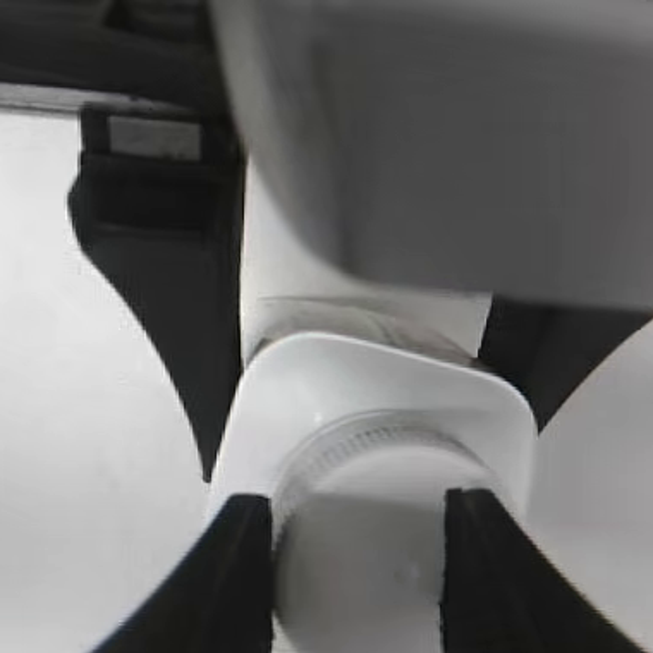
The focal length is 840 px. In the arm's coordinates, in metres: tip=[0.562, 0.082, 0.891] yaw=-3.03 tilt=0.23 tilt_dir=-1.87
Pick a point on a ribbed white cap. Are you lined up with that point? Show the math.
Ribbed white cap: at (358, 559)
Where the gripper would land: (361, 558)
Error right in the picture ≈ -0.001 m
Error up in the picture ≈ 0.003 m
Picture right, in the arm's axes = (cos(yaw), sin(yaw)) = (cos(-3.03), sin(-3.03)) = (-0.994, -0.111)
Picture up, in the arm's axes = (-sin(yaw), cos(yaw)) = (0.111, -0.994)
Move = error right × picture right + error up × picture up = -0.001 × (-0.994, -0.111) + 0.003 × (0.111, -0.994) = (0.001, -0.003) m
Goal = tip + move = (0.562, 0.082) + (0.001, -0.003) = (0.563, 0.079) m
Length of the move = √(0.001² + (-0.003)²) = 0.003 m
Lined up (within 0.02 m)? 0.003 < 0.02, so yes
